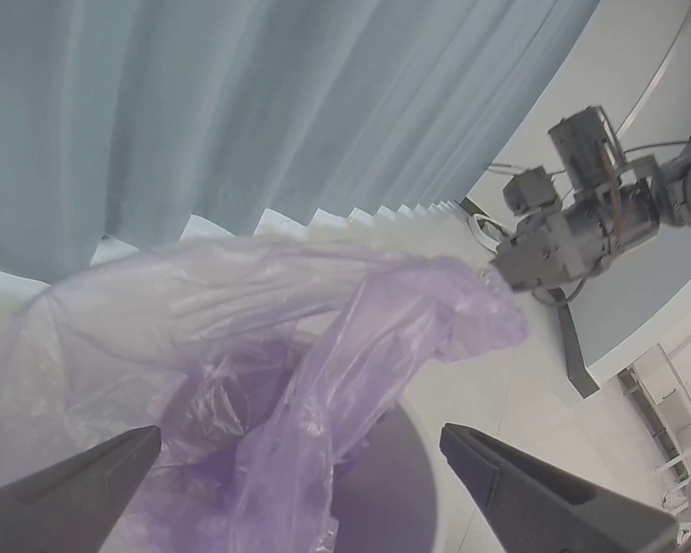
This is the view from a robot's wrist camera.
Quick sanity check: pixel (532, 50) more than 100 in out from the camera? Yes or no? No.
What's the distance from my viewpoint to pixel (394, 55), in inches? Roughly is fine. Approx. 21 in.
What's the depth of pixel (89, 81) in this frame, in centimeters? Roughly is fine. Approx. 20 cm.
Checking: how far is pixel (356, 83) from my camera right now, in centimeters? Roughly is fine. Approx. 56 cm.
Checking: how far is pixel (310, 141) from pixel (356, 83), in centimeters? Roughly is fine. Approx. 16 cm.
